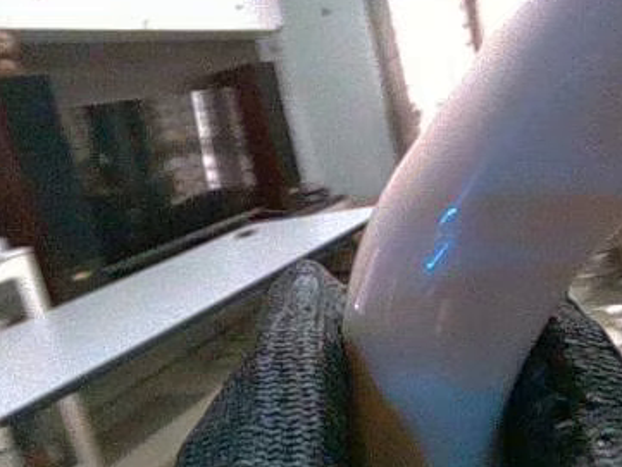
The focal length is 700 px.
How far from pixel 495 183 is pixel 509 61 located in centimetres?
1.2

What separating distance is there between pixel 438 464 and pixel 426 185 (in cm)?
2.9

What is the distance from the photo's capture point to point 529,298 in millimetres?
68

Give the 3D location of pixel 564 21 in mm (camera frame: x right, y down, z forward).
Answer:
(23, -20, 64)

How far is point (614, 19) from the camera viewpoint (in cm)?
6.2

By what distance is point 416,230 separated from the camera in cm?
7.0

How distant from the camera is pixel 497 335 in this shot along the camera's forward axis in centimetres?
6.9

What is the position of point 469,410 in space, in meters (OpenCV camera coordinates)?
(0.016, 0.018, 0.071)

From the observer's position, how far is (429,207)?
69 mm

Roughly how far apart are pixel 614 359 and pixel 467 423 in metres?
0.02

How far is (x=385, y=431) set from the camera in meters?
0.07

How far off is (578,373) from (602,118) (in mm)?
25

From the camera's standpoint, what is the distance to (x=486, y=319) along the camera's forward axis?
68mm

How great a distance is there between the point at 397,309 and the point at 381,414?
0.039 ft

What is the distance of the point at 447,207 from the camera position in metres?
0.07

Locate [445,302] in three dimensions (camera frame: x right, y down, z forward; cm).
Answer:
(1.3, 0.7, 6.8)

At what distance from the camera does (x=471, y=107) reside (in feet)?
0.23
